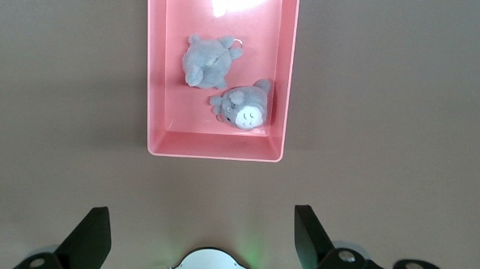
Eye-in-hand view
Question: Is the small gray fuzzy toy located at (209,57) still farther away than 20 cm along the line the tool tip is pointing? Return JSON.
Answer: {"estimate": true}

